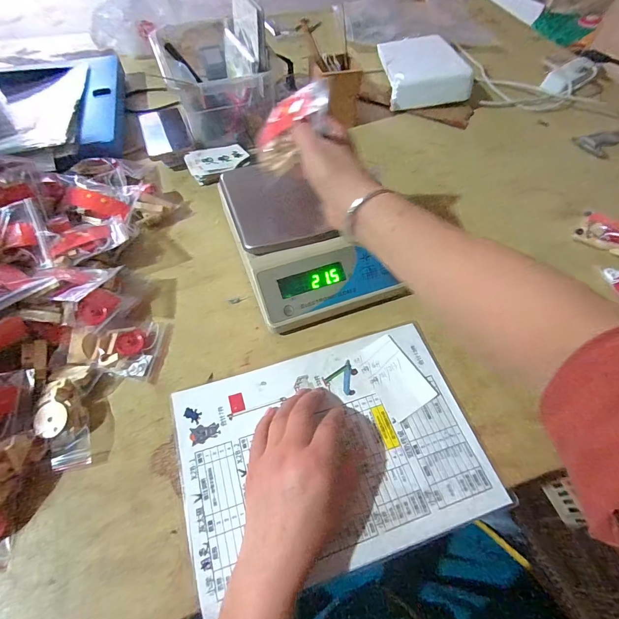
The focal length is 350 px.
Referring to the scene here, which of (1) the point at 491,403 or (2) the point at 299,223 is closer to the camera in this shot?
(1) the point at 491,403

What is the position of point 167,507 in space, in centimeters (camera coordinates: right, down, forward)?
(-13.5, 18.7, 33.2)

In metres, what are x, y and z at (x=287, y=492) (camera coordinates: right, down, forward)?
(-0.019, 0.154, 0.294)

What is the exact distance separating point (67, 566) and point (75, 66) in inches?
35.00

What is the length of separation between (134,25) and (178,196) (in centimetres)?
54.8

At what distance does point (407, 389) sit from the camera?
1.305ft

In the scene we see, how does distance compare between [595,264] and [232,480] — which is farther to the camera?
[595,264]

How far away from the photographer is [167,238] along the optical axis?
0.511m

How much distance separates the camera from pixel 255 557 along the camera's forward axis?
27.8cm

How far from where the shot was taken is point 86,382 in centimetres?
37.5

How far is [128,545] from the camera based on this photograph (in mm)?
314

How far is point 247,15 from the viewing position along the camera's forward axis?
1.876 ft

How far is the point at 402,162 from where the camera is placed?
63.4 centimetres

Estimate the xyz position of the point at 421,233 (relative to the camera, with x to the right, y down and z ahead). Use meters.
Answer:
(0.096, -0.065, 0.300)

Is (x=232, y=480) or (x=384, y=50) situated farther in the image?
(x=384, y=50)

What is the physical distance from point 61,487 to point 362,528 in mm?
288

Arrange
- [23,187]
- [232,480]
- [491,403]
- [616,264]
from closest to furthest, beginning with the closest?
1. [232,480]
2. [491,403]
3. [23,187]
4. [616,264]

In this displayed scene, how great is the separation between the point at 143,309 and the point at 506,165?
0.655 metres

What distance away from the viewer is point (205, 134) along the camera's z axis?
1.961 ft

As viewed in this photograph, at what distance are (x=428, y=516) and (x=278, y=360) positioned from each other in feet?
0.713

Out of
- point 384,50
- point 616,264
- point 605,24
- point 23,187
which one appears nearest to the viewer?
point 23,187

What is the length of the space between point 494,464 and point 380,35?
40.95 inches

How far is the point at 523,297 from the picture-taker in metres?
0.280
